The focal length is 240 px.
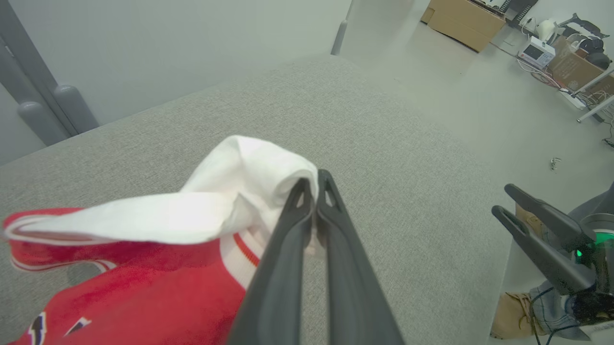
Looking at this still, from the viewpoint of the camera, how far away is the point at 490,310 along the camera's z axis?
266mm

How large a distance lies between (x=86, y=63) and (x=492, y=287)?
783 millimetres

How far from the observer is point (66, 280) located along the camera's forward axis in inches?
7.15

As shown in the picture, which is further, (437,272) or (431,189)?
(431,189)

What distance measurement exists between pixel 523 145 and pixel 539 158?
10.3 centimetres

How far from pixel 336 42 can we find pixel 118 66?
828mm

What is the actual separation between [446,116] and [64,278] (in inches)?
60.82

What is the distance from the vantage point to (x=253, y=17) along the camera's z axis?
2.169ft

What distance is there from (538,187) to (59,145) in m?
1.62

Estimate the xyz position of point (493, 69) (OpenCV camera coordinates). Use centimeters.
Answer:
(153.0, -78.4, 186.6)

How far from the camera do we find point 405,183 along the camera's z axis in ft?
1.07

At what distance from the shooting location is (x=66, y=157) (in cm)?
24.2

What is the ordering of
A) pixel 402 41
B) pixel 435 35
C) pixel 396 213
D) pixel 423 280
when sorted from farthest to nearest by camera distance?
pixel 435 35 > pixel 402 41 > pixel 396 213 > pixel 423 280

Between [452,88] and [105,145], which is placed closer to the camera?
[105,145]

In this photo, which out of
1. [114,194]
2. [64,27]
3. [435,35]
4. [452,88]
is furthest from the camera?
[435,35]

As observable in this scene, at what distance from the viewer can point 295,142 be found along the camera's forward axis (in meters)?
0.32

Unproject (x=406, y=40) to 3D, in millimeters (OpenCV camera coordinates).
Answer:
(799, -1008, 1860)

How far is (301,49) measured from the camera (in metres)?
0.91

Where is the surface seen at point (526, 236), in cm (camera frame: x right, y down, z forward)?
(18.0, 5.9, 18.5)

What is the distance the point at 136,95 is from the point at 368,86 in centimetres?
55.3

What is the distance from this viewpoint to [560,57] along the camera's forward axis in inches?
81.48

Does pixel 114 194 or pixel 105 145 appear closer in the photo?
pixel 114 194

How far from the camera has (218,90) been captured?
368mm
